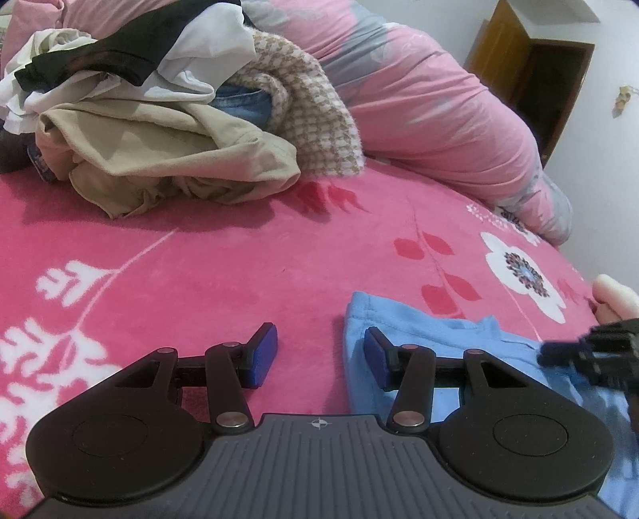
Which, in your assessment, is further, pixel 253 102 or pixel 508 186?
pixel 508 186

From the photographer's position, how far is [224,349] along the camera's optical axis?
0.100 meters

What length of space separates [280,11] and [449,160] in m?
0.456

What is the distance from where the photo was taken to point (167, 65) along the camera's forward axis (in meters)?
0.160

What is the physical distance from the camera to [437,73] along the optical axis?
45.7 centimetres

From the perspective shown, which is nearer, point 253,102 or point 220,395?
point 220,395

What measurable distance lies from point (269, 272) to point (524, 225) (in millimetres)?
967

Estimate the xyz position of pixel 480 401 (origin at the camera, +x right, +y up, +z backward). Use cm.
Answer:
(4.0, -3.5, -6.1)

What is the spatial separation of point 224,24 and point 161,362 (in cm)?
23.8

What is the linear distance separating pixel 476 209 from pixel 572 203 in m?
1.485

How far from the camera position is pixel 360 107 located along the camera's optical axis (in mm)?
473

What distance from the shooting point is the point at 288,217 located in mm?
290

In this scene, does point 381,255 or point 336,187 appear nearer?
point 381,255

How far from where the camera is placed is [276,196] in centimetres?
31.7

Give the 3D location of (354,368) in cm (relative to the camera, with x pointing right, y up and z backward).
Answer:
(1.7, -5.5, -15.0)

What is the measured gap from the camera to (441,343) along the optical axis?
0.189m

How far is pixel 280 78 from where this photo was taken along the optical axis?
0.249 meters

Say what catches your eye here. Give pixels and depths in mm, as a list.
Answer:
- beige garment (172, 160): 175 mm
- rolled pink quilt (431, 116): 490 mm
- houndstooth knit (316, 120): 270 mm
- pink floral bedspread (208, 272): 185 mm
- light blue garment (403, 319): 187 mm
